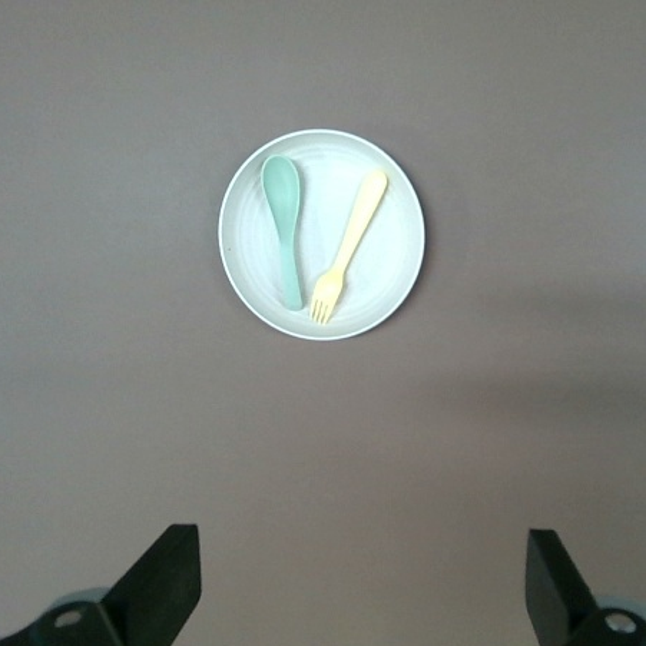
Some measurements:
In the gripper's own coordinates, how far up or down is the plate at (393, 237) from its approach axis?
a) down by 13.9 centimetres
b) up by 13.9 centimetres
b
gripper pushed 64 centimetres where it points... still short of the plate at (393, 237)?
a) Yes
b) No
b
